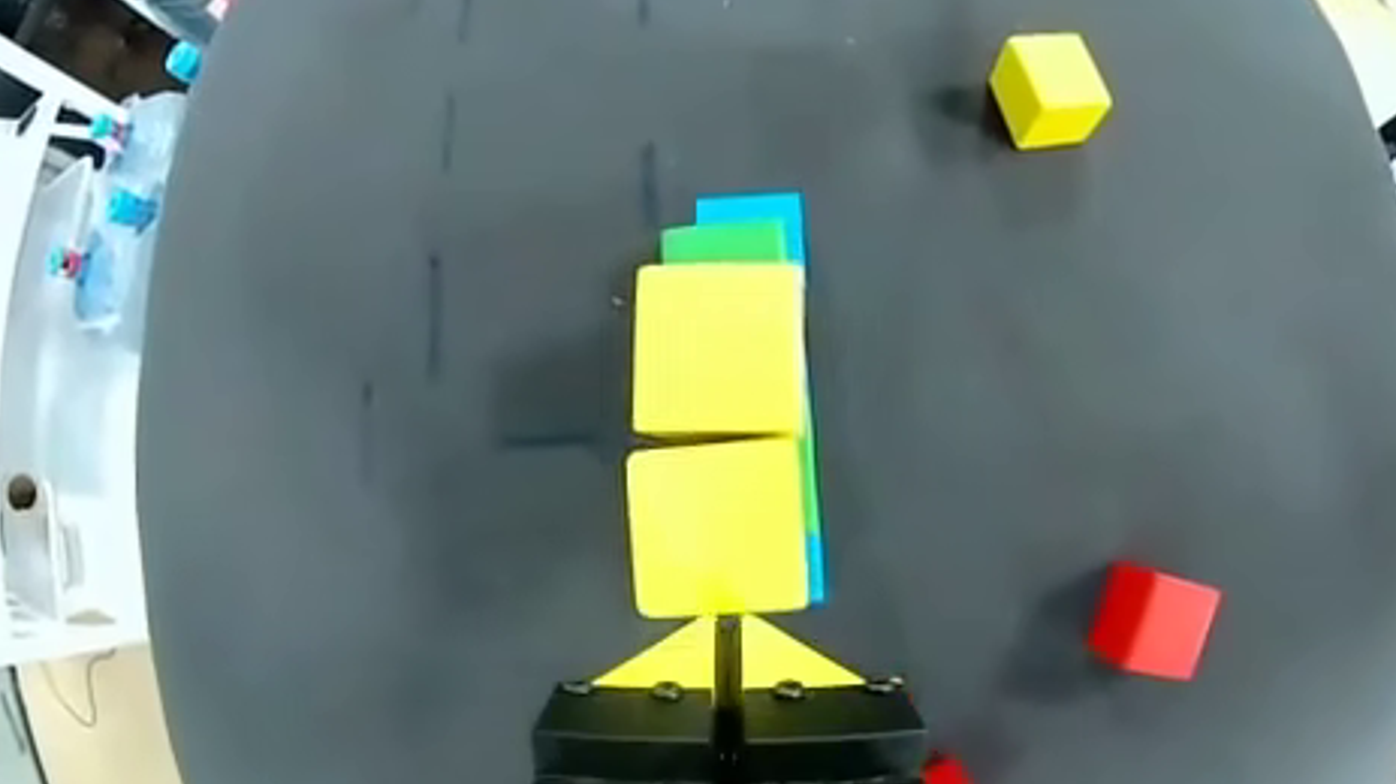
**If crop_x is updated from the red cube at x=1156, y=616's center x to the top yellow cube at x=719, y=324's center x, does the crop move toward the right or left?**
left

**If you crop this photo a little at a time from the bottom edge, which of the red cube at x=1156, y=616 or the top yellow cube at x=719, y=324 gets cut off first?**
the red cube

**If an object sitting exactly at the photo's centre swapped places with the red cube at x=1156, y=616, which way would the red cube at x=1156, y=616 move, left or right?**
left

